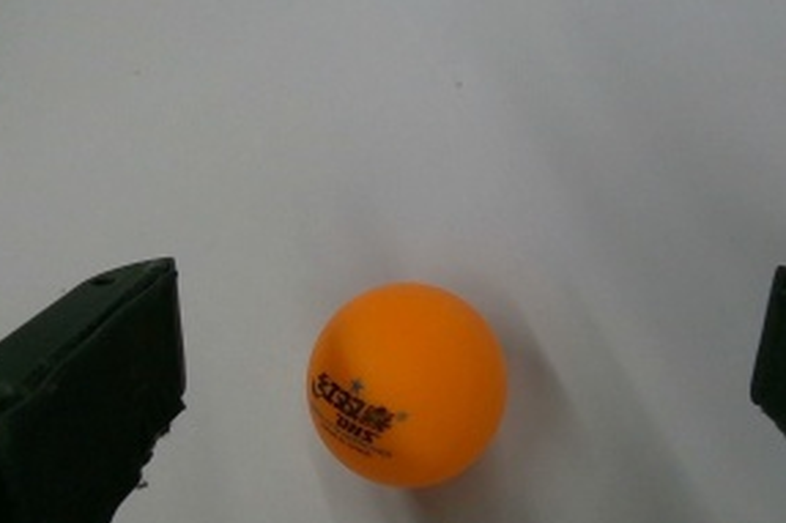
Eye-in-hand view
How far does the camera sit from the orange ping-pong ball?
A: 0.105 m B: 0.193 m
A
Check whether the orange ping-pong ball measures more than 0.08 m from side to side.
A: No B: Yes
A
